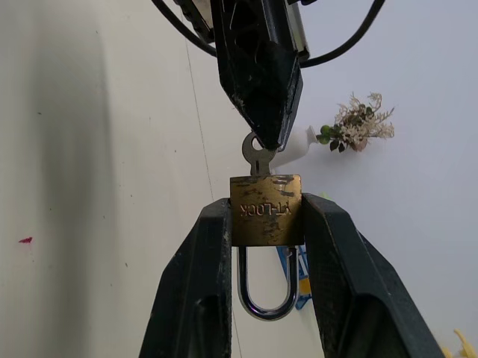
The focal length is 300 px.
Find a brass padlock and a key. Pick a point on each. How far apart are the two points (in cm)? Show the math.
Brass padlock: pixel (266, 209), depth ≈ 9.7 cm
Key: pixel (258, 157), depth ≈ 10.7 cm
Gap across the image ≈ 1.8 cm
Depth gap = 10.7 − 9.7 = 1.0 cm
Distance = √(gap across the image² + depth gap²) = √(1.8² + 1.0²) = 2.1 cm
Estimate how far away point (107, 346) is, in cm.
17.1
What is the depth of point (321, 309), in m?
0.08
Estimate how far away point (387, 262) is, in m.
0.07
